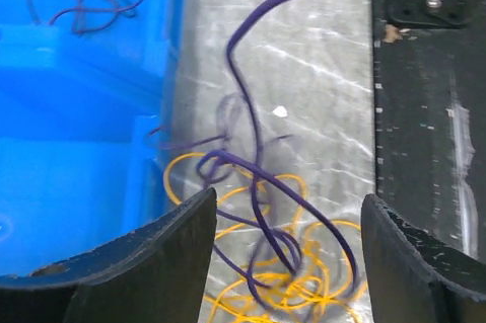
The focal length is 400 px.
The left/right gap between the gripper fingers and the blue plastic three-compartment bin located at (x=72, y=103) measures 13 centimetres to the left.
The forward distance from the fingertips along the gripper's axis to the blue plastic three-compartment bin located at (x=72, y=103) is 8 centimetres.
